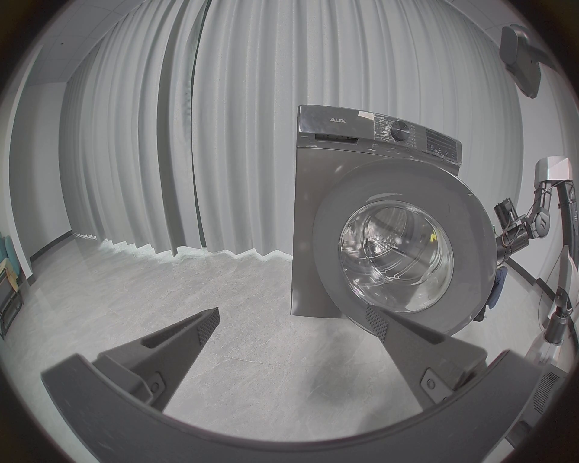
farther object (pixel (204,284) | pixel (303,118)) ... Pixel (204,284).
more distant of pixel (304,150) / pixel (309,263) ... Pixel (309,263).
pixel (243,256) camera depth ... 46.1 in.
real distance pixel (304,150) to pixel (243,256) ... 37.6 in.
